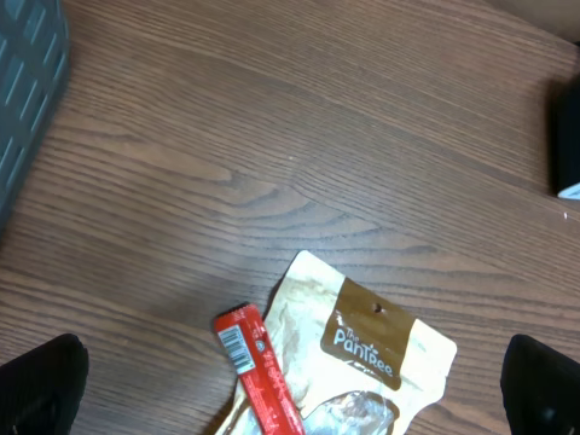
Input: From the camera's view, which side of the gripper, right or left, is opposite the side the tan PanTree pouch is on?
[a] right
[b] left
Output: b
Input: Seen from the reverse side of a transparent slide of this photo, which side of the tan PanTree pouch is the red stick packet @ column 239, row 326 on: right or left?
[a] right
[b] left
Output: a
